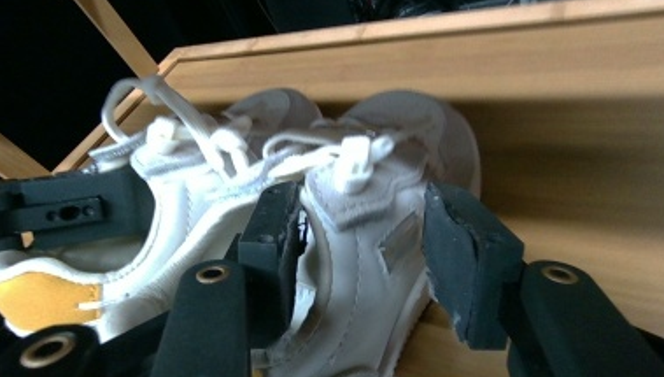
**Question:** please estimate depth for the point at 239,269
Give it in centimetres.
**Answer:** Looks like 6.8 cm.

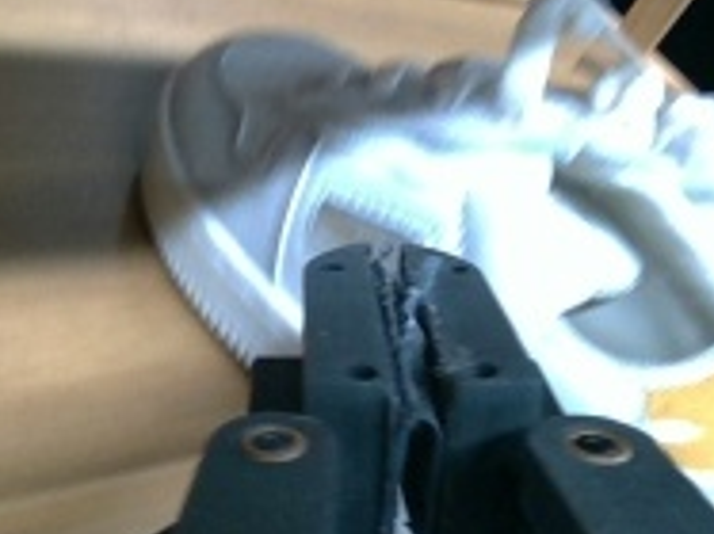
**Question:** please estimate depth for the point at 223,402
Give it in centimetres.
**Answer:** Looks like 16.2 cm.

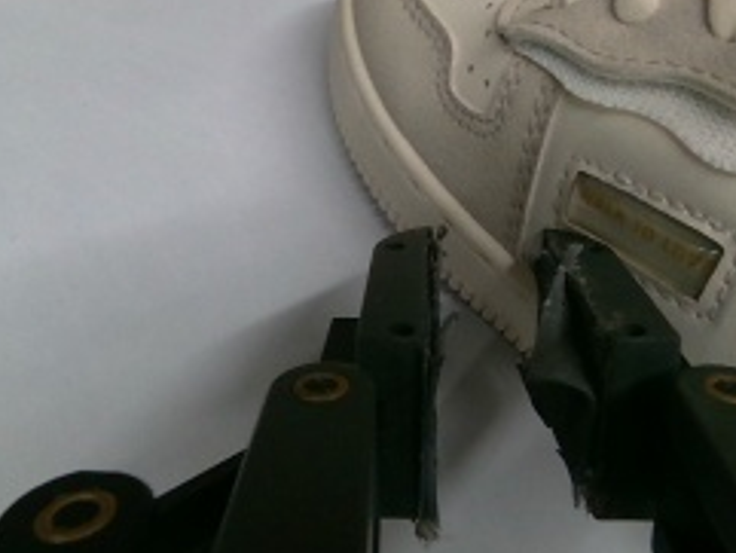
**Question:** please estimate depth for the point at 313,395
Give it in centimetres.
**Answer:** Looks like 7.0 cm.

